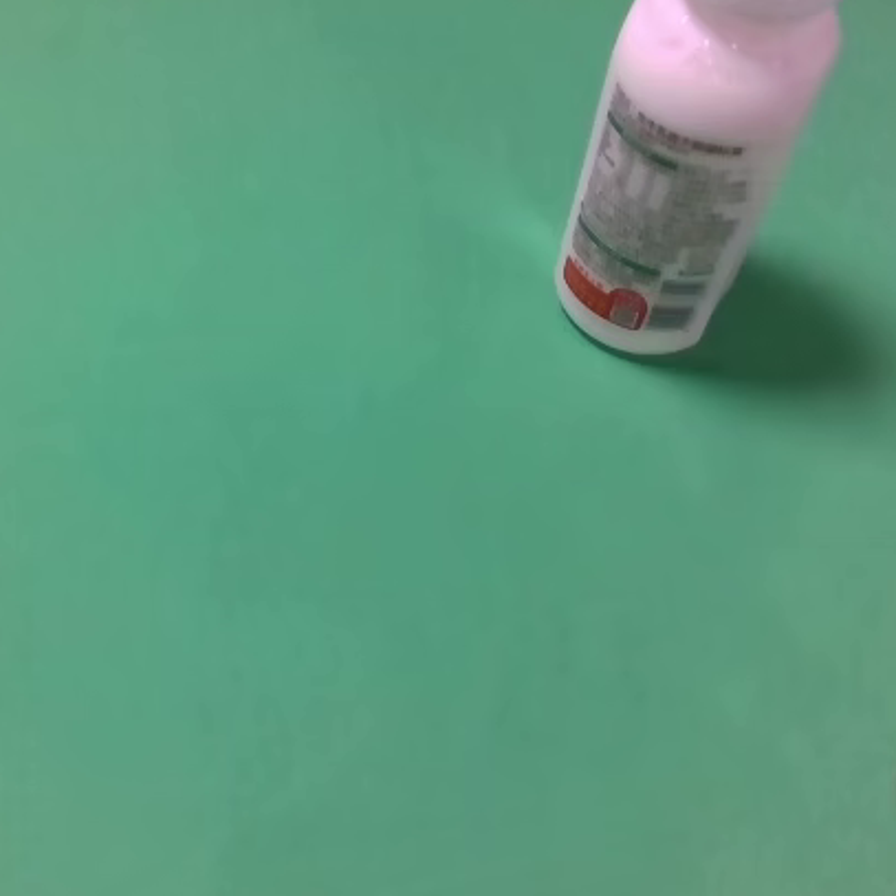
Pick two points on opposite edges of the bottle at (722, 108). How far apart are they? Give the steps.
Physical size ~ 4.9 cm
Edges: (613, 57), (792, 141)
Size in pixels = sqrt((792 - 613)**2 + (141 - 57)**2) = 198 px
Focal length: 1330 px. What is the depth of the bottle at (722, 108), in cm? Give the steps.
Depth = focal length * physical size / size in pixels = 1330 * 4.9 / 198 = 32.9 cm
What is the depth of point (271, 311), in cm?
42.5
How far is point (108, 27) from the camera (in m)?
0.49
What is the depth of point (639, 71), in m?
0.34
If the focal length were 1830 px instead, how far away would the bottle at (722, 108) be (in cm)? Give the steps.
Depth = focal length * physical size / size in pixels = 1830 * 4.9 / 198 = 45.3 cm
